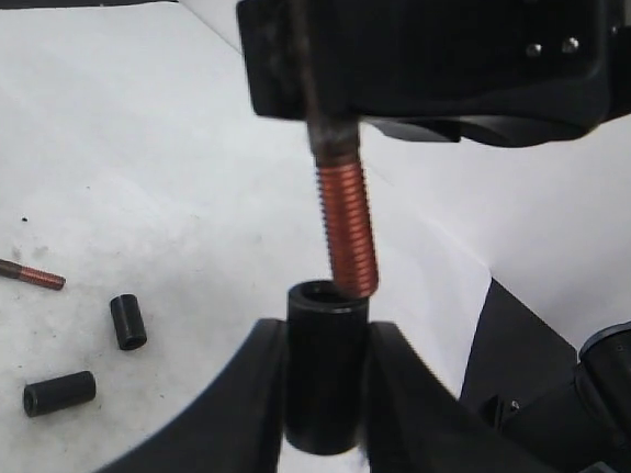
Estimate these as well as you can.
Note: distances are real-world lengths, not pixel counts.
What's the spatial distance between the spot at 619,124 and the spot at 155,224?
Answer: 0.518 m.
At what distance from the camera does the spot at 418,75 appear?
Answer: 0.087 m.
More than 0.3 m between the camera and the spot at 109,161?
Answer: Yes.
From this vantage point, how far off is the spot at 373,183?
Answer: 0.739 m.
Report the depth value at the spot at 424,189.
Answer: 0.751 m.
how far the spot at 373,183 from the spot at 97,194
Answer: 0.396 m.
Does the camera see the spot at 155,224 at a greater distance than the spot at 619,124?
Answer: No.
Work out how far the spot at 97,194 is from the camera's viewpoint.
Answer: 0.439 m.
